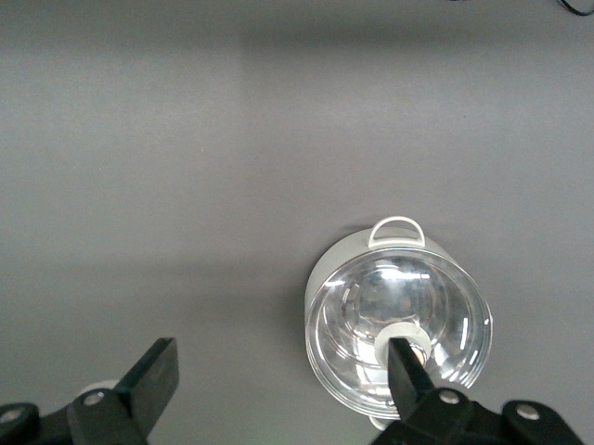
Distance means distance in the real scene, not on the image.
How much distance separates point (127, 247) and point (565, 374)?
775 millimetres

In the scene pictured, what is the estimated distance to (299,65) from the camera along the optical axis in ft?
1.758

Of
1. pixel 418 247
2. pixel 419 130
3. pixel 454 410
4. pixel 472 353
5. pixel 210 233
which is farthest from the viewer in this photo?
pixel 210 233

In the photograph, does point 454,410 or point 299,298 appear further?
point 299,298

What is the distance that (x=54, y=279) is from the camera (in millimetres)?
617

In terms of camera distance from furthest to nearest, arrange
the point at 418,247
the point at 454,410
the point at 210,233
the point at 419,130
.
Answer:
the point at 210,233, the point at 419,130, the point at 418,247, the point at 454,410

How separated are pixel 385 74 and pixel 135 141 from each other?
0.400 metres

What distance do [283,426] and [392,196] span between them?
459 mm

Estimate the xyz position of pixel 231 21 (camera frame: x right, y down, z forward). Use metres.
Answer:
(-0.101, -0.300, 0.528)

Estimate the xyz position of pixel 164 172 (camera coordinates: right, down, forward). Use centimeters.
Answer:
(-21.7, -8.2, 57.4)

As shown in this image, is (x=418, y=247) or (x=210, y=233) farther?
(x=210, y=233)

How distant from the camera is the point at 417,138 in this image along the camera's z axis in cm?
54.8

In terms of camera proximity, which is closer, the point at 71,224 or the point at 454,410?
the point at 454,410

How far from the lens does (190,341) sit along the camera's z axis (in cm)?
62.7

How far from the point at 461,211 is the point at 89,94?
2.011 ft

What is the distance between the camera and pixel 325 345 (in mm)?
485

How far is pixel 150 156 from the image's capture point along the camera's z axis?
570mm

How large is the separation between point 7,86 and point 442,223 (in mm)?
718

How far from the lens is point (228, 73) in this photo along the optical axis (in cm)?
54.2

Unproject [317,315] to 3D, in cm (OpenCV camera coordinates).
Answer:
(2.4, 12.1, 47.1)

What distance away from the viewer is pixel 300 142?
0.556 meters

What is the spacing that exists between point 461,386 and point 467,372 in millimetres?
20

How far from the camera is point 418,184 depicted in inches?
22.08
